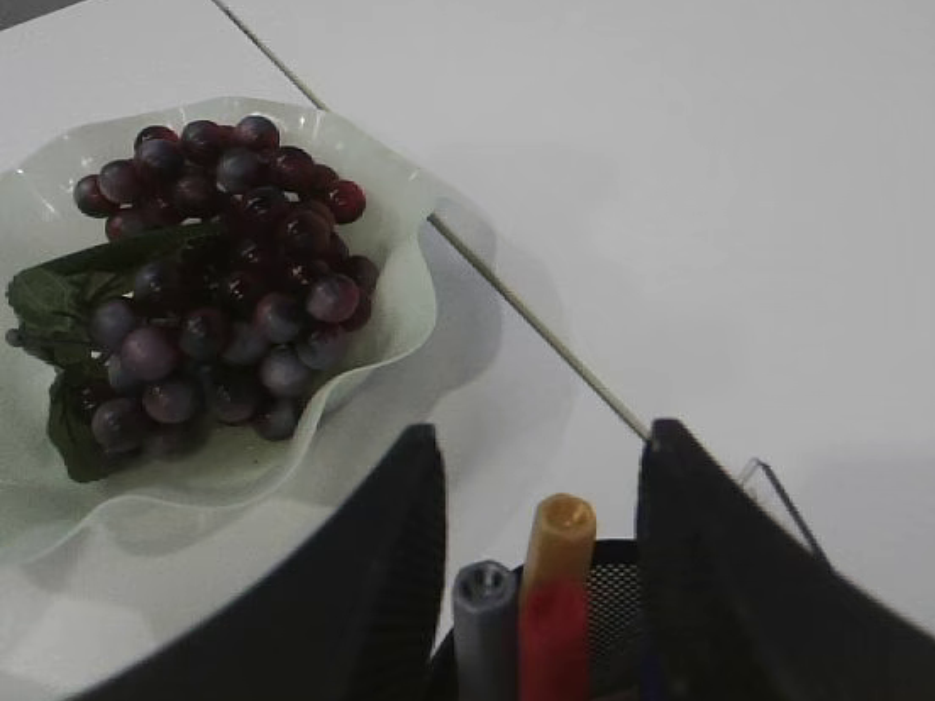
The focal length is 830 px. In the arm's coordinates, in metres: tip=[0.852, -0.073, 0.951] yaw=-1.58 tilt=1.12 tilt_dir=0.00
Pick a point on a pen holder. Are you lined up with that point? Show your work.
Pen holder: at (615, 617)
Where the gripper would land, going straight down: (541, 578)
Error right in the image ≈ 0.017 m
Error up in the image ≈ 0.001 m
Image right, in the arm's axes = (cos(yaw), sin(yaw)) = (cos(-1.58), sin(-1.58)) = (-0.009, -1.000)
Image up, in the arm's axes = (-sin(yaw), cos(yaw)) = (1.000, -0.009)
Move = error right · image right + error up · image up = 0.017 · (-0.009, -1.000) + 0.001 · (1.000, -0.009) = (0.001, -0.017) m
Target = tip + move = (0.852, -0.073) + (0.001, -0.017) = (0.853, -0.090) m
Distance to move = √(0.001² + (-0.017)²) = 0.017 m
Lined up (within 0.02 m)? 0.017 < 0.02, so yes
